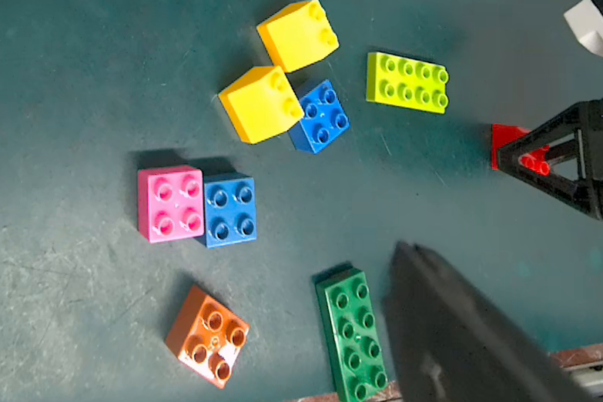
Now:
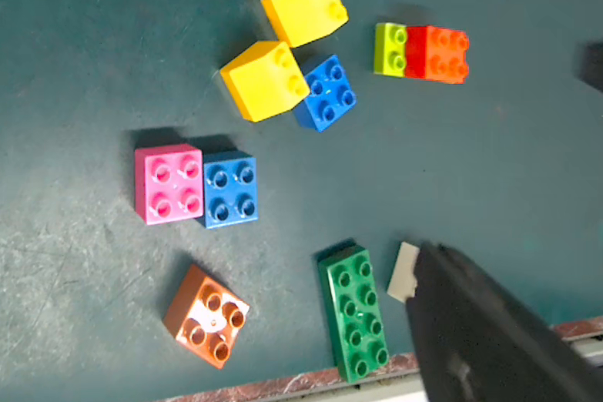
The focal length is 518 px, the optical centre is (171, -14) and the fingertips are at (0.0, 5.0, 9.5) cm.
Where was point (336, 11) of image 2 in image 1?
[327, 38]
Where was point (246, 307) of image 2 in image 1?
[246, 328]
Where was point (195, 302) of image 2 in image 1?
[196, 321]
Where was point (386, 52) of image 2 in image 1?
[378, 81]
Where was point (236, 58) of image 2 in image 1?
[233, 83]
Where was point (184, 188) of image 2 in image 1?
[185, 207]
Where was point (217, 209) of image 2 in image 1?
[217, 228]
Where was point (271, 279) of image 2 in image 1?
[270, 301]
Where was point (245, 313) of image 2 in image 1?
[245, 333]
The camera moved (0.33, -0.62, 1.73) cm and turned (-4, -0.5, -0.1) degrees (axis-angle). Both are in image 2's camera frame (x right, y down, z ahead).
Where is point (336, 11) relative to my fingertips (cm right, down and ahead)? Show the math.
Match in image 1: (327, 38)
Lens distortion: small, but non-square pixels can throw off triangulation
Estimated depth ≈ 28.7 cm
Right of the camera = (x - centre x) * depth / focal length = (336 - 171) * 28.7 / 518 = 9.1 cm
Down from the camera = (y - centre y) * depth / focal length = (11 - (-14)) * 28.7 / 518 = 1.4 cm
Offset = (right, down, depth) - fingertips = (9.1, 1.4, 28.7) - (0.0, 5.0, 9.5) = (9.1, -3.6, 19.2) cm
Between the fingers? no
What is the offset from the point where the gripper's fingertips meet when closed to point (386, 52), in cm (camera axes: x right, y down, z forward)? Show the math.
Match in image 1: (378, 81)
Lens distortion: small, but non-square pixels can throw off triangulation
Estimated depth ≈ 32.5 cm
Right of the camera ≈ 13.5 cm
Down from the camera ≈ 3.9 cm
Offset = (right, down, depth) - fingertips = (13.5, 3.9, 32.5) - (0.0, 5.0, 9.5) = (13.5, -1.1, 23.0) cm
Between the fingers? no
